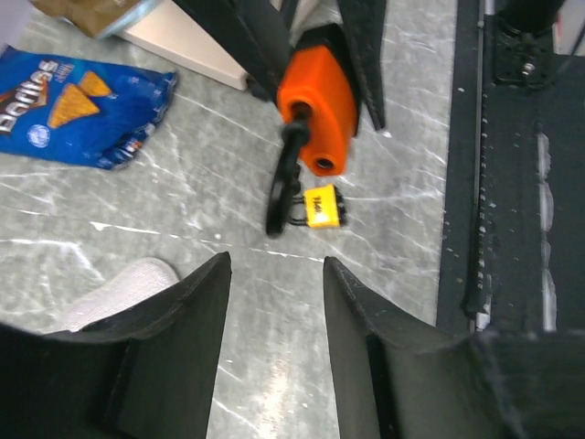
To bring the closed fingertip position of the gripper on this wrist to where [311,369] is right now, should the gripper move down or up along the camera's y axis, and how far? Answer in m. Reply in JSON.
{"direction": "down", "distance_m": 0.135}

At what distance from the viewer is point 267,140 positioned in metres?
0.468

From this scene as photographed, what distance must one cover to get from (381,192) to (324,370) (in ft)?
0.685

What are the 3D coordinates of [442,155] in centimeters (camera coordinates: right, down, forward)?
(18.2, -8.0, 42.8)

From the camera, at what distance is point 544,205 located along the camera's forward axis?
0.387 meters

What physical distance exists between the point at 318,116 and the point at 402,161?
33.5 cm

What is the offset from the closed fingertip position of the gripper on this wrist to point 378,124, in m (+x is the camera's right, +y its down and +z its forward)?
(0.043, -0.059, 0.001)

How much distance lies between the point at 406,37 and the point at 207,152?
317 millimetres

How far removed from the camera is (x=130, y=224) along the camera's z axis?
1.486ft

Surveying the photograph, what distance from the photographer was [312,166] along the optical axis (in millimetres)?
144

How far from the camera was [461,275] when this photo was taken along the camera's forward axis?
384 millimetres

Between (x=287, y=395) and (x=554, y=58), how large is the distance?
51.1cm

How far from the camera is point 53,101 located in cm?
49.0

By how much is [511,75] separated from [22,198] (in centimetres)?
66.5

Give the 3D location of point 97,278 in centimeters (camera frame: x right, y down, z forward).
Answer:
(-23.7, 6.9, 43.4)

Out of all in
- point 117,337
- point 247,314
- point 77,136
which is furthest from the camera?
point 77,136

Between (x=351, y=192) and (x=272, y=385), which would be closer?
(x=272, y=385)

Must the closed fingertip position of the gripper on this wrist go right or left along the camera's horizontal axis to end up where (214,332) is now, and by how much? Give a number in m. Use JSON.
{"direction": "left", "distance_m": 0.020}

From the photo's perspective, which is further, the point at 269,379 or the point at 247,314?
the point at 247,314

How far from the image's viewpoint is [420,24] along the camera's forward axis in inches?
19.70

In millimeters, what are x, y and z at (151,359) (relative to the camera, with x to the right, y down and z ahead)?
(-26, 26, 66)

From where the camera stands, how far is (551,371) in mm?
33

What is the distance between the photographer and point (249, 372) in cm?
37.4

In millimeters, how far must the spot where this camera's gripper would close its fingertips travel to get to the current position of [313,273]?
256

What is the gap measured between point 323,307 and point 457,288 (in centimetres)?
14.5

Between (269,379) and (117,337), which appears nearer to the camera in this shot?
(117,337)

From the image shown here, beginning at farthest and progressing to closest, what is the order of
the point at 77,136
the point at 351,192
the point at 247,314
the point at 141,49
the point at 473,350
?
the point at 141,49 → the point at 77,136 → the point at 351,192 → the point at 247,314 → the point at 473,350
